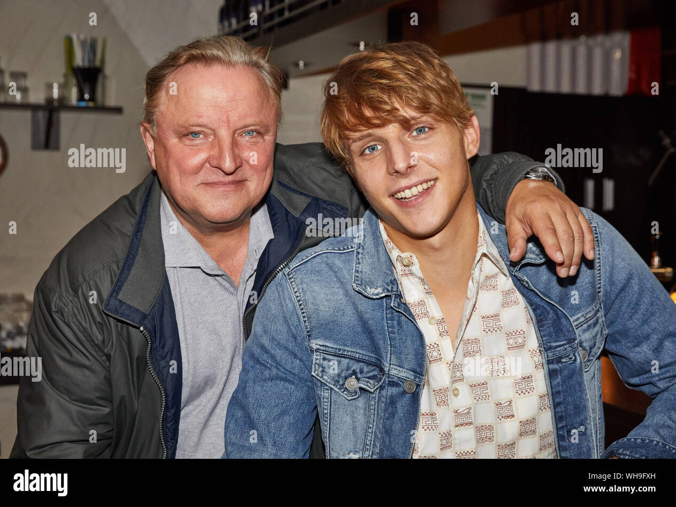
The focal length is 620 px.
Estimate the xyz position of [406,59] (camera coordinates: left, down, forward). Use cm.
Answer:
(-13, -37, 117)

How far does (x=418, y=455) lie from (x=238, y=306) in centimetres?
48

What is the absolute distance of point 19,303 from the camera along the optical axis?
2.79m

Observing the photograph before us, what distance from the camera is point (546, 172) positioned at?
130 centimetres

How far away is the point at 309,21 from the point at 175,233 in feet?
3.63

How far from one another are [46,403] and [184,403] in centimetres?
26

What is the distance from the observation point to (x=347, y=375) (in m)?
1.15

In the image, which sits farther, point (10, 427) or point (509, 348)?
point (10, 427)

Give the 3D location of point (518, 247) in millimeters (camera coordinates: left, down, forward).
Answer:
(-316, -10, 1091)

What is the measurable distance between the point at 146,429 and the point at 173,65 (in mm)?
747

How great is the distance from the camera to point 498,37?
3.37m

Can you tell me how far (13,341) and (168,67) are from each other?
1.82 m

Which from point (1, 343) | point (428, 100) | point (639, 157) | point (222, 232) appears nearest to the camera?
point (428, 100)

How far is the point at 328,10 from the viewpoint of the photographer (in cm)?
198

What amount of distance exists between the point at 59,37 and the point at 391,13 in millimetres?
1874

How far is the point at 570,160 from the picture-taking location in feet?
12.0

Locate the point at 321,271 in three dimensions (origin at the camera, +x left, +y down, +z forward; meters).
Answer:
(0.03, 0.03, 1.19)

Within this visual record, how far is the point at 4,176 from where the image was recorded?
2.86 m

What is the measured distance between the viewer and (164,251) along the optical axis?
1295mm

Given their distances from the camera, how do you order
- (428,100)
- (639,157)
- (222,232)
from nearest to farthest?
(428,100) < (222,232) < (639,157)

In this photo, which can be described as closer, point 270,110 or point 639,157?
point 270,110

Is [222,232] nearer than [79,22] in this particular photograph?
Yes

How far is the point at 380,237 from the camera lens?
1.25 metres
